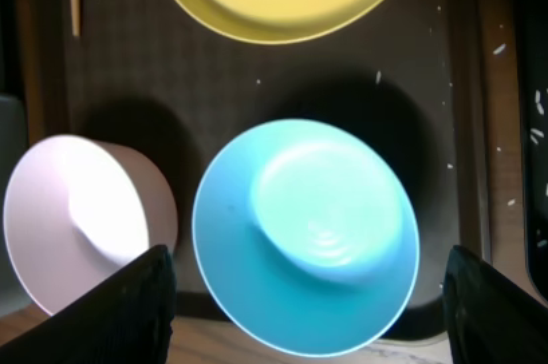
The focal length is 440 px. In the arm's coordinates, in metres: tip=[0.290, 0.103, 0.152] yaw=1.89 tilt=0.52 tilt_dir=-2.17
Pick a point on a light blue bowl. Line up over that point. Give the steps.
Light blue bowl: pixel (307, 237)
Where the gripper would land: (399, 183)
Gap right in the image: about -0.054 m
Gap up in the image: about -0.036 m
Image right, in the arm's axes = (cos(yaw), sin(yaw)) = (cos(1.89), sin(1.89)) = (-0.314, 0.949)
Image up, in the arm's axes = (-sin(yaw), cos(yaw)) = (-0.949, -0.314)
Move = gap right * image right + gap up * image up = -0.054 * (-0.314, 0.949) + (-0.036) * (-0.949, -0.314) = (0.051, -0.040) m
Goal = tip + move = (0.290, 0.103) + (0.051, -0.040) = (0.341, 0.063) m
Length of the move = sqrt(0.051^2 + (-0.040)^2) = 0.065 m
Lined up already (within 0.02 m)? 0.065 >= 0.02, so no
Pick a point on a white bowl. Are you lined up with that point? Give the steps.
White bowl: pixel (87, 220)
Where the gripper would land: (399, 183)
Gap right in the image: about -0.225 m
Gap up in the image: about -0.039 m
Image right, in the arm's axes = (cos(yaw), sin(yaw)) = (cos(1.89), sin(1.89)) = (-0.314, 0.949)
Image up, in the arm's axes = (-sin(yaw), cos(yaw)) = (-0.949, -0.314)
Move = gap right * image right + gap up * image up = -0.225 * (-0.314, 0.949) + (-0.039) * (-0.949, -0.314) = (0.108, -0.201) m
Goal = tip + move = (0.290, 0.103) + (0.108, -0.201) = (0.398, -0.098) m
Length of the move = sqrt(0.108^2 + (-0.201)^2) = 0.228 m
Lined up (within 0.02 m)? 0.228 >= 0.02, so no
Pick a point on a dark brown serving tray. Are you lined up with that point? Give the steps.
Dark brown serving tray: pixel (442, 141)
Where the gripper would land: (399, 183)
Gap right in the image: about 0.023 m
Gap up in the image: about 0.024 m
Image right, in the arm's axes = (cos(yaw), sin(yaw)) = (cos(1.89), sin(1.89)) = (-0.314, 0.949)
Image up, in the arm's axes = (-sin(yaw), cos(yaw)) = (-0.949, -0.314)
Move = gap right * image right + gap up * image up = 0.023 * (-0.314, 0.949) + 0.024 * (-0.949, -0.314) = (-0.030, 0.014) m
Goal = tip + move = (0.290, 0.103) + (-0.030, 0.014) = (0.260, 0.117) m
Length of the move = sqrt((-0.030)^2 + 0.014^2) = 0.033 m
Lined up (within 0.02 m)? 0.033 >= 0.02, so no
